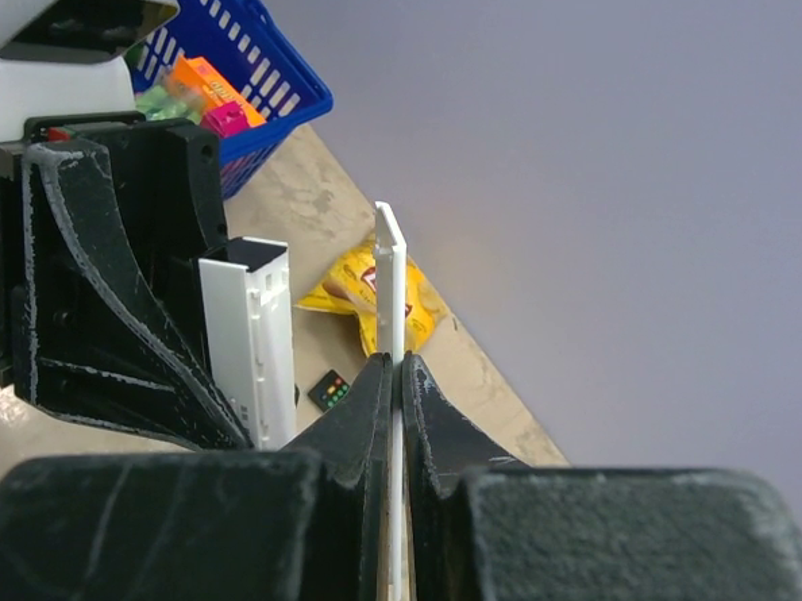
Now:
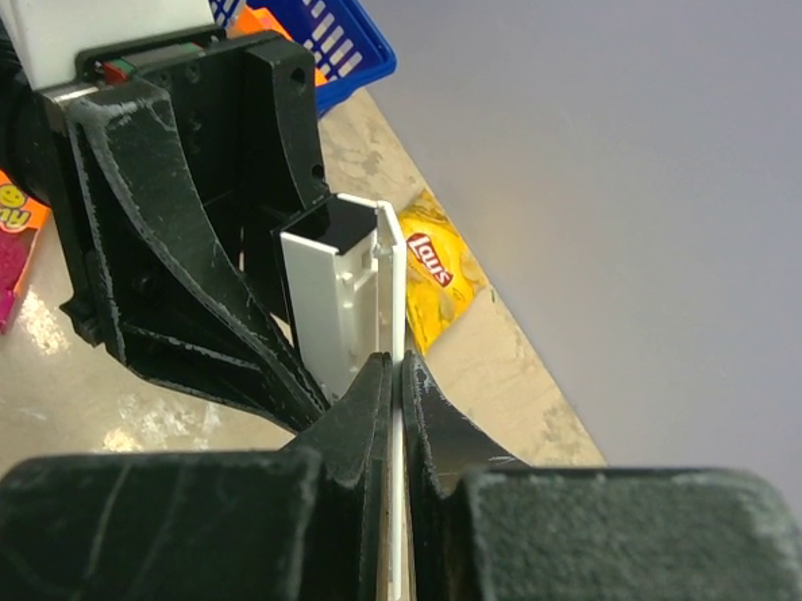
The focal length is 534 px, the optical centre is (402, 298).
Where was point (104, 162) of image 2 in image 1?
moved
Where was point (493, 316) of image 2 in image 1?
[457, 344]
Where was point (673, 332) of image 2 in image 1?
[632, 345]
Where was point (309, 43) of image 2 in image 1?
[248, 89]
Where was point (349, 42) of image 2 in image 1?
[286, 84]
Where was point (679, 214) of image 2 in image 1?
[624, 228]
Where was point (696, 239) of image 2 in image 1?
[642, 252]
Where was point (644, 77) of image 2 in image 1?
[575, 100]
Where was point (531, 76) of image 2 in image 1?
[469, 106]
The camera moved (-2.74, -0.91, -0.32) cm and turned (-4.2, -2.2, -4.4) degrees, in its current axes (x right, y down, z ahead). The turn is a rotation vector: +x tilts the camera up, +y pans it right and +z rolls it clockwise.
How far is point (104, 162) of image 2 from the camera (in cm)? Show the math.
Match in image 1: it moved, so can't triangulate
Depth by eye ≈ 12.6 cm
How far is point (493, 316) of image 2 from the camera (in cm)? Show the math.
Match in image 1: (457, 344)
Lens distortion: small
Without the rotation = (457, 344) rotated by (4.2, 2.2, 4.4) degrees = (475, 310)
Disparity in x = 475 - 493 = -18 px
Pixels from centre = 475 - 402 = 73 px
Depth = (focal length * move right - pixels from centre * move ahead) / disparity = (534 * (-2.74) - 73 * (-0.32)) / (-18) = (-1463.16 - (-23.36)) / (-18) = -1439.8 / (-18) = 80.0 cm
